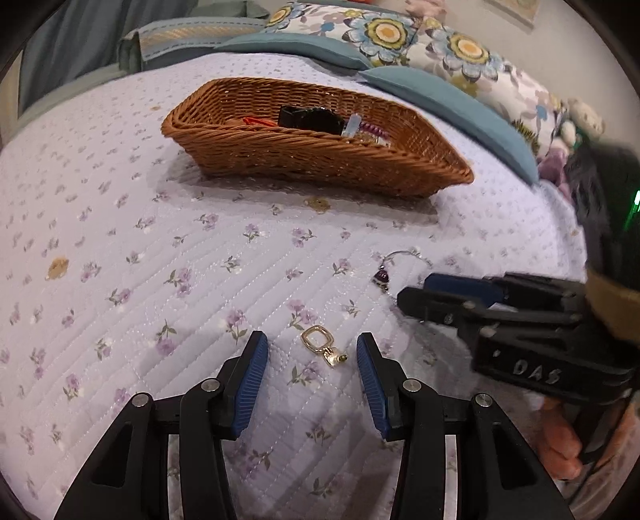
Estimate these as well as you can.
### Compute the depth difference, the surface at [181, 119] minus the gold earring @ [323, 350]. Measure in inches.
Approximately 1.3 inches

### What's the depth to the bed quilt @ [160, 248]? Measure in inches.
Approximately 5.3 inches

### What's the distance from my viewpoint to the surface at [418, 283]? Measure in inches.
Approximately 6.9 inches

